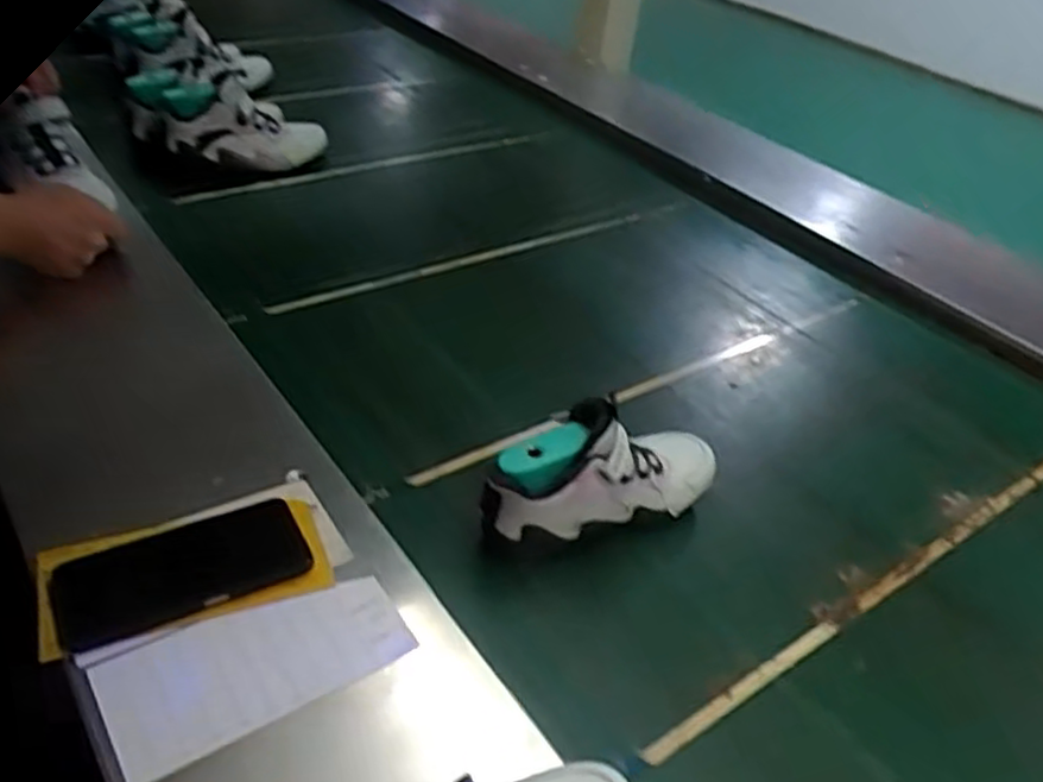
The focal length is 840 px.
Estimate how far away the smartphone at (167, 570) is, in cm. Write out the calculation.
Edge pixels: (38, 613), (320, 535)
True size across the view ≈ 21.3 cm
Size in the image = √((320 - 38)² + (613 - 535)²) = 293 px
Depth = focal length × true size / size in the image = 840 × 21.3 / 293 = 61.1 cm
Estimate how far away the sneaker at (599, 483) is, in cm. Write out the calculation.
Edge pixels: (479, 507), (715, 455)
True size across the view ≈ 19.9 cm
Size in the image = √((715 - 479)² + (507 - 455)²) = 242 px
Depth = focal length × true size / size in the image = 840 × 19.9 / 242 = 69.1 cm
